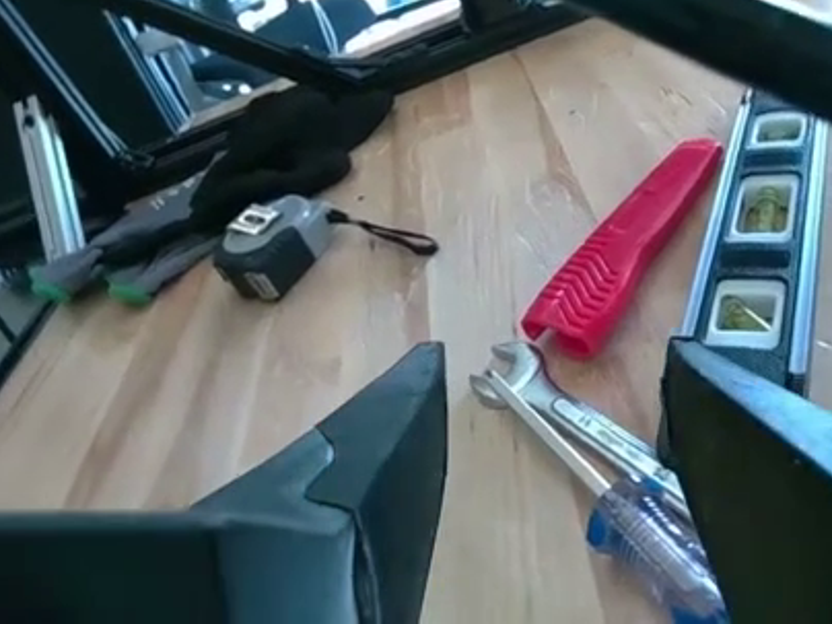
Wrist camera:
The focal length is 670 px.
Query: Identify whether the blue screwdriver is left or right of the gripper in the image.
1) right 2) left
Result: 1
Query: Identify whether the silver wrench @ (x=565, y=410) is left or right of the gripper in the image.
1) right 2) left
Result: 1
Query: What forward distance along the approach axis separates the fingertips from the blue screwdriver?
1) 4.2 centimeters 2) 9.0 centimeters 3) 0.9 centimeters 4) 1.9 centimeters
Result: 1
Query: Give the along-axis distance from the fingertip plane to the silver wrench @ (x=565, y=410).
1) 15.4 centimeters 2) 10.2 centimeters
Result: 2
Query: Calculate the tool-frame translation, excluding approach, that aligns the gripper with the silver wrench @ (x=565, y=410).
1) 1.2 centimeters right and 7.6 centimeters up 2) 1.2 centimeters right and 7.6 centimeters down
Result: 2
